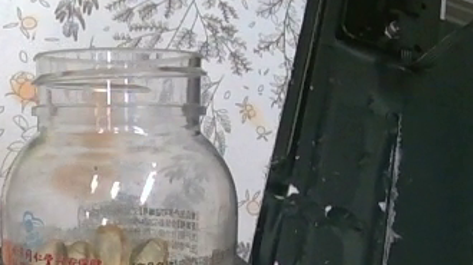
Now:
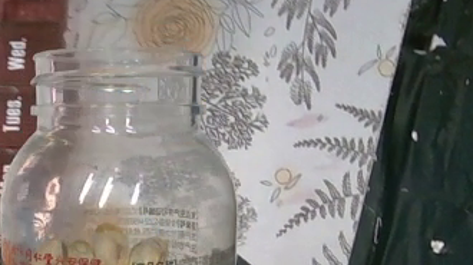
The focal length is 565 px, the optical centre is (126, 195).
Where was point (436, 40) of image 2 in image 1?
[291, 189]
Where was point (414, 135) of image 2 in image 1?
out of view
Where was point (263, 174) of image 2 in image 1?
out of view
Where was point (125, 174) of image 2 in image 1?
moved
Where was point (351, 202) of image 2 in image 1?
out of view
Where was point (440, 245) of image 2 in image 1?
out of view
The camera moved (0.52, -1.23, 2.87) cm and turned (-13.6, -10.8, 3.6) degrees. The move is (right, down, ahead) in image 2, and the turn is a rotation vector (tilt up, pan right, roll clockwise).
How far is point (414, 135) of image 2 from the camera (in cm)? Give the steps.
Match in image 1: out of view, so can't triangulate
Depth ~ 26.4 cm
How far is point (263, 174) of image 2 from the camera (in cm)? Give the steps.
Match in image 1: out of view, so can't triangulate
Depth ~ 26.2 cm
